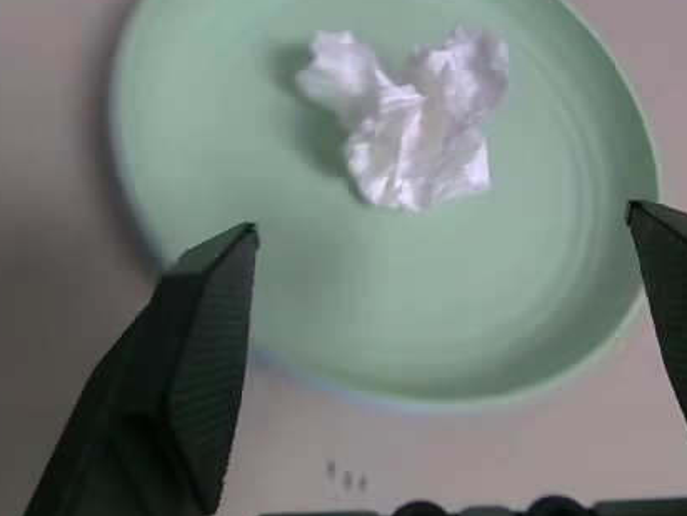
So is the light-green plate located at [534, 289] further from the camera than 10cm, would you say? Write 1 for yes and 0 for no.
Answer:
1
Quick one: depth of pixel [114, 204]? Answer in a sentence.
Answer:
The camera is 20.3cm from pixel [114, 204].
Determine whether pixel [9, 506] is located at a distance greater than 12cm from the camera. Write 1 for yes and 0 for no.
Answer:
1
Is pixel [84, 424] farther from the camera than the crumpled tissue located at [412, 121], or is it the other way around? Answer in a sentence.
Answer:
I think the crumpled tissue located at [412, 121].
For this image, determine the depth of pixel [467, 142]. Answer in a sentence.
Answer:
The depth is 21.0cm.
please estimate depth for pixel [50, 363]
Answer in a sentence.
Answer:
The depth is 18.4cm.
What's the z-distance of pixel [491, 164] from the camera? Tell me briefly.
Answer:
23.9cm or so.
